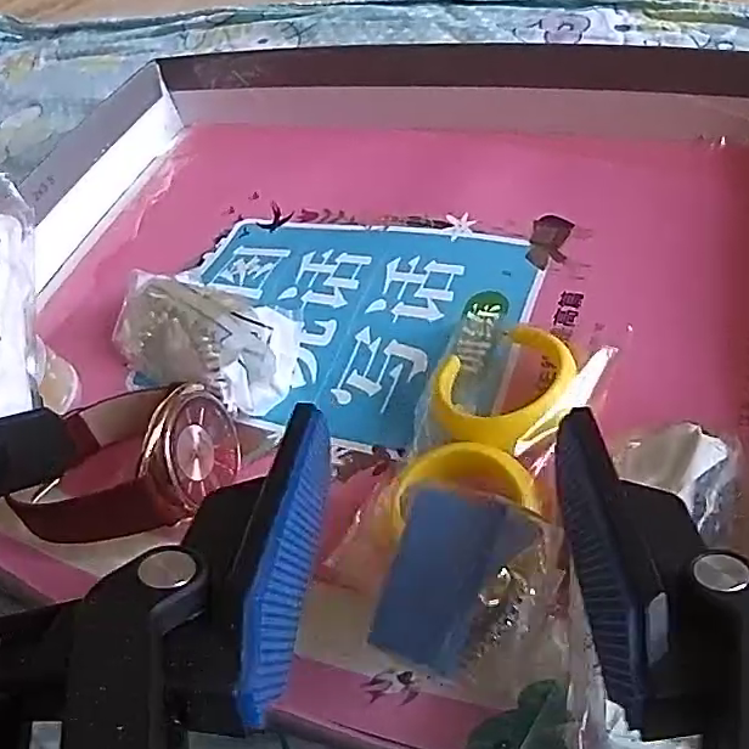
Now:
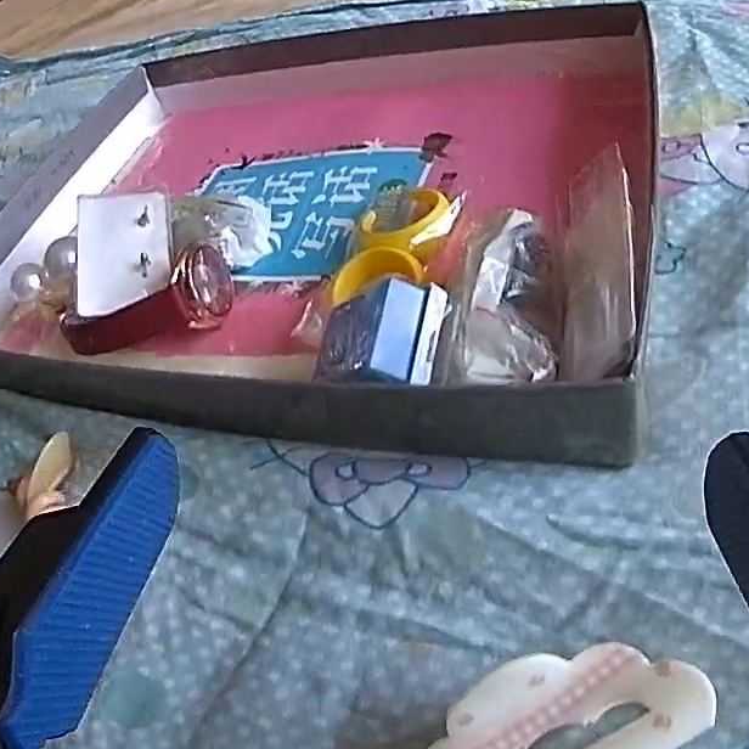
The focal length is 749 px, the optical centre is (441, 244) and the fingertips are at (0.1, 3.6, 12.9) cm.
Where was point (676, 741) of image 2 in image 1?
out of view
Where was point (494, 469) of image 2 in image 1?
out of view
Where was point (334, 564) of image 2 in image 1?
out of view
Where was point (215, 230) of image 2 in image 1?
[215, 364]
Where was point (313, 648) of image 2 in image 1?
out of view
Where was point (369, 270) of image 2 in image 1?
[450, 479]
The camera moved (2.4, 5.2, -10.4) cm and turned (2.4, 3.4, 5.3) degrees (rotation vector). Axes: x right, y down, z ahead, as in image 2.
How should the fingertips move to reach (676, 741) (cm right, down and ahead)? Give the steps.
In image 1: out of view, so can't triangulate
Depth ≈ 12.9 cm
Right of the camera ≈ 5.1 cm
Down from the camera ≈ 10.7 cm
Offset = (right, down, depth) - fingertips = (5.1, 10.7, 12.9) - (0.1, 3.6, 12.9) = (5.0, 7.1, 0.0) cm
Between the fingers? no
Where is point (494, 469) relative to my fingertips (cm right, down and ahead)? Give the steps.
In image 1: out of view, so can't triangulate
Depth ≈ 21.2 cm
Right of the camera ≈ 1.6 cm
Down from the camera ≈ 6.6 cm
Offset = (right, down, depth) - fingertips = (1.6, 6.6, 21.2) - (0.1, 3.6, 12.9) = (1.5, 3.0, 8.3) cm
Between the fingers? no
